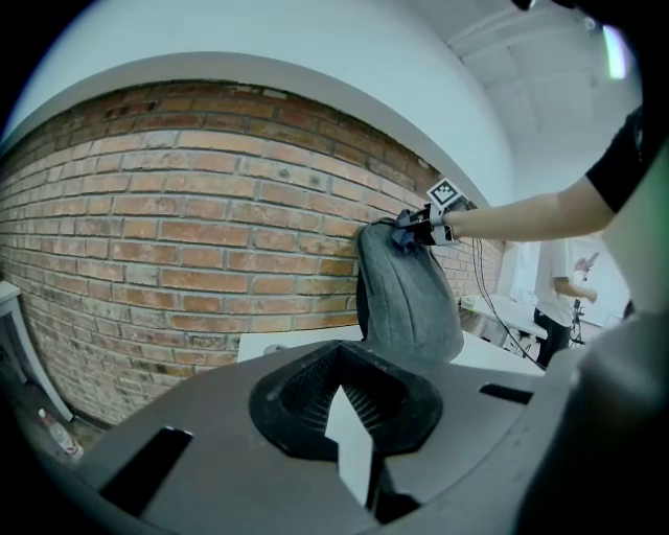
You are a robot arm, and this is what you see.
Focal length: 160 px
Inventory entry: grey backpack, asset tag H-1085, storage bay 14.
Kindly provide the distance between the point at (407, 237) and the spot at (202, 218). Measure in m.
approximately 0.522 m
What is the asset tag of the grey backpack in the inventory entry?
The asset tag is H-1085.
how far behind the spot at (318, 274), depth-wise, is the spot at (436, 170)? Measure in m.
approximately 0.159 m
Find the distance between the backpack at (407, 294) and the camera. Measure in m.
approximately 0.303 m
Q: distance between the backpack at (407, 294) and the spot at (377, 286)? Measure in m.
approximately 0.062 m
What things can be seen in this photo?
A grey backpack, a white table, a brick wall, a bottle on the floor, an outstretched arm, a person in the background and a ceiling light are in view.
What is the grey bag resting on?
A white table.
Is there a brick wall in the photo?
Yes, there is a brick wall.
